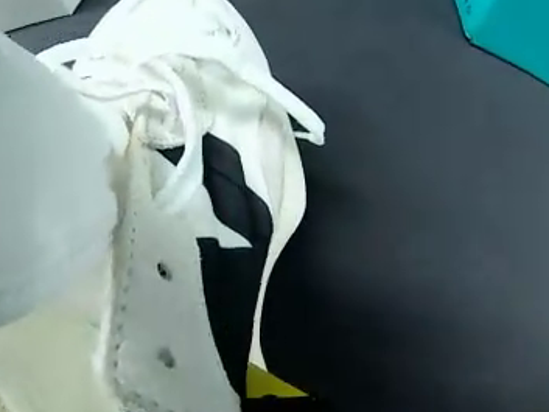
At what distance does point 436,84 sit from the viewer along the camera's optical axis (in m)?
0.23

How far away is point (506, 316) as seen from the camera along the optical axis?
0.19m

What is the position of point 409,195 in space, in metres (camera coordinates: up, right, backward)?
(0.009, 0.092, -0.209)

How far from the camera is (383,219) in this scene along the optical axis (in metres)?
0.20

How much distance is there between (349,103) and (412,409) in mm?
216

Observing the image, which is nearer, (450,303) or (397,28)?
(450,303)

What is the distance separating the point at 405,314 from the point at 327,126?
5.32 inches

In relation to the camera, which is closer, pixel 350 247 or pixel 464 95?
pixel 350 247

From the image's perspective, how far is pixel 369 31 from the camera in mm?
248

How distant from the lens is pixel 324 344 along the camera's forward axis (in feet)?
0.61

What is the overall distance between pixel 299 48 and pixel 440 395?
0.901 feet

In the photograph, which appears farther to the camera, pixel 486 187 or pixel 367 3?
pixel 367 3

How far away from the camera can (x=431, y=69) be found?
0.782ft

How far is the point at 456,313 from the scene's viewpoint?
0.619ft

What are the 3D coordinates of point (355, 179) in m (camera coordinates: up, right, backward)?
(0.018, 0.054, -0.212)

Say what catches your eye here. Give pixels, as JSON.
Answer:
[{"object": "shoe", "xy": [148, 263]}]

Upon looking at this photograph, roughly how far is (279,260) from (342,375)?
0.08 m

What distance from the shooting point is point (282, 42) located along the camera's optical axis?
0.24m
